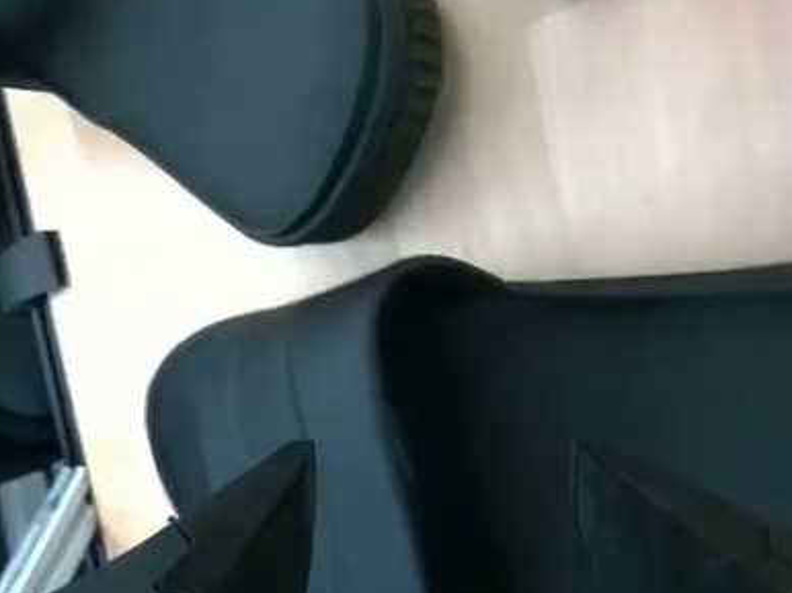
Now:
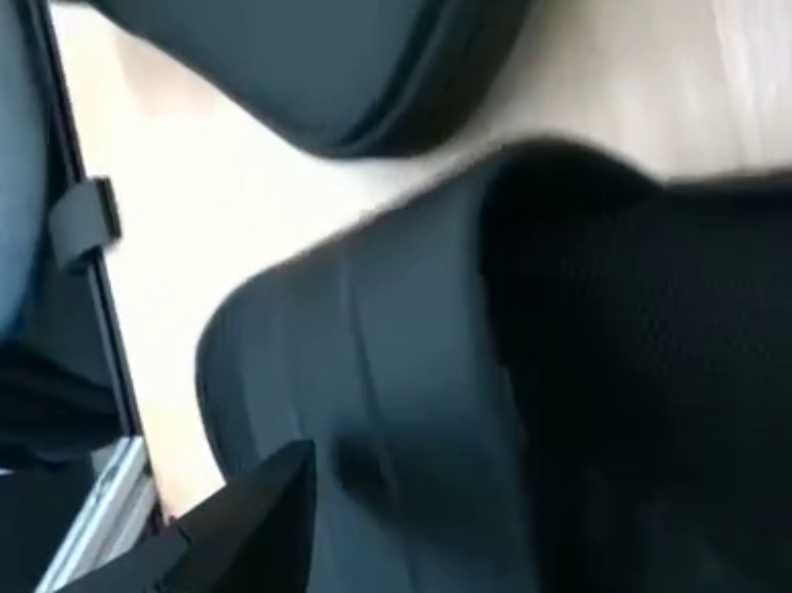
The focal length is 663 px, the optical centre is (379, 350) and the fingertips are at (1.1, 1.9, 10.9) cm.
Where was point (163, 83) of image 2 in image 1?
[114, 154]
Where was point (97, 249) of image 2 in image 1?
[44, 294]
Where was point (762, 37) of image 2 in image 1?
[583, 177]
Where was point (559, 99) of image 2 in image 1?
[443, 213]
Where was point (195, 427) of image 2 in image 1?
[144, 457]
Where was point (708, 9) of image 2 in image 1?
[547, 154]
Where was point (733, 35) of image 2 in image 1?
[563, 173]
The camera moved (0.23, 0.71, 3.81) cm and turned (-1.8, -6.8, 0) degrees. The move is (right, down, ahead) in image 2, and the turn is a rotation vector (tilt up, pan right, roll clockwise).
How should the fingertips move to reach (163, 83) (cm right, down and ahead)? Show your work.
Match in image 1: (114, 154)
Lens distortion: small
Without the rotation = (114, 154) rotated by (1.8, 6.8, 0) degrees = (199, 139)
Parallax in y = 139 - 83 = 56 px
Pixels from centre = 139 - 350 = -211 px
Depth = (focal length × move down - pixels from centre × move ahead) / parallax = (663 × 0.71 - (-211) × 3.81) / 56 = (470.73 - (-803.91)) / 56 = 1274.64 / 56 = 22.8 cm
Right of the camera = (x - centre x) × depth / focal length = (163 - 379) × 22.8 / 663 = -7.4 cm
Down from the camera = (y - centre y) × depth / focal length = (83 - 350) × 22.8 / 663 = -9.2 cm
From the fingertips = (right, down, depth) - fingertips = (-7.4, -9.2, 22.8) - (1.1, 1.9, 10.9) = (-8.5, -11.1, 11.9) cm
If I closed now, would that point be between the fingertips? no
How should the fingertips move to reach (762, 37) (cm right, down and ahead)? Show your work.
Match in image 1: (583, 177)
Lens distortion: small
Without the rotation = (583, 177) rotated by (1.8, 6.8, 0) degrees = (675, 146)
Parallax in y = 146 - 37 = 109 px
Pixels from centre = 146 - 350 = -204 px
Depth = (focal length × move down - pixels from centre × move ahead) / parallax = (663 × 0.71 - (-204) × 3.81) / 109 = (470.73 - (-777.24)) / 109 = 1247.97 / 109 = 11.4 cm
Right of the camera = (x - centre x) × depth / focal length = (762 - 379) × 11.4 / 663 = 6.6 cm
Down from the camera = (y - centre y) × depth / focal length = (37 - 350) × 11.4 / 663 = -5.4 cm
From the fingertips = (right, down, depth) - fingertips = (6.6, -5.4, 11.4) - (1.1, 1.9, 10.9) = (5.5, -7.3, 0.5) cm
If I closed now, would that point be between the fingertips? no
